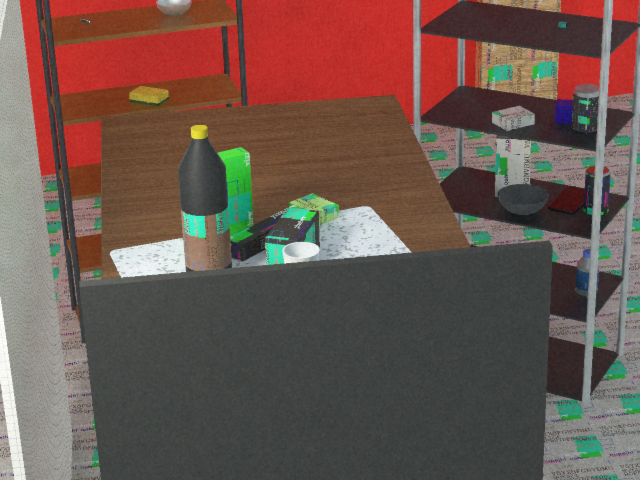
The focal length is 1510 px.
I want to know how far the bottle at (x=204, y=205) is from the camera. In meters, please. 2.76 m
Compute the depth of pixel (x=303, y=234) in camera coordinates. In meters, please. 2.87 m
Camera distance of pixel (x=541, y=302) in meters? 2.43 m
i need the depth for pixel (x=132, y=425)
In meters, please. 2.43 m
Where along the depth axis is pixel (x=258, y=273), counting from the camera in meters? 2.34 m
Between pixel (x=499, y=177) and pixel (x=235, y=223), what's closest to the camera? pixel (x=235, y=223)
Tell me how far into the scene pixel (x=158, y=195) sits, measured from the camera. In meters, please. 3.23 m
